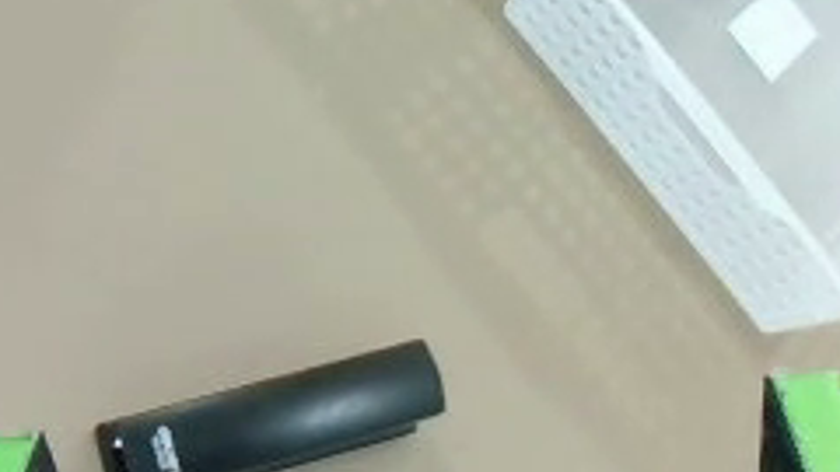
- Looking at this photo directly, which side of the picture is the stapler at [267, 428] on, left or right?
= left
- If the camera rolled a full turn around its lens axis, which side of the image would the stapler at [267, 428] be on, left or right?
= left
